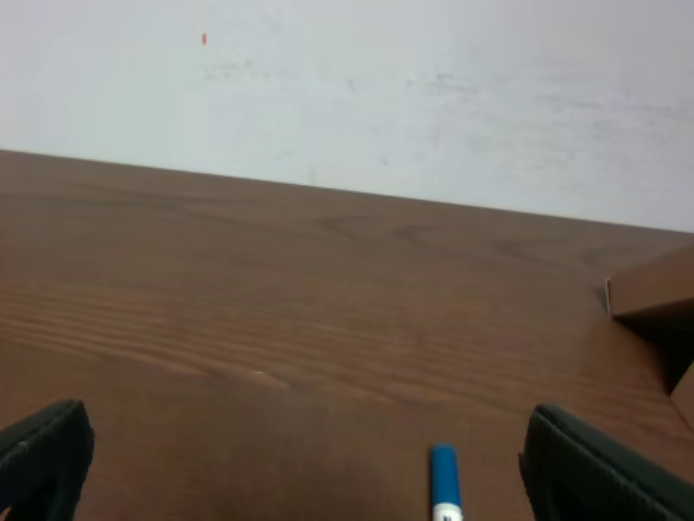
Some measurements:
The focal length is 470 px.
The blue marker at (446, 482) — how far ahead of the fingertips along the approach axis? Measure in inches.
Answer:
4.3
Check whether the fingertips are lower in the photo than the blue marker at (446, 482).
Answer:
no
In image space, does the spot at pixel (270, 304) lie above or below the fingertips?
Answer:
above
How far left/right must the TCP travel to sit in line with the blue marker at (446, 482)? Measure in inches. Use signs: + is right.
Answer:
+3.1
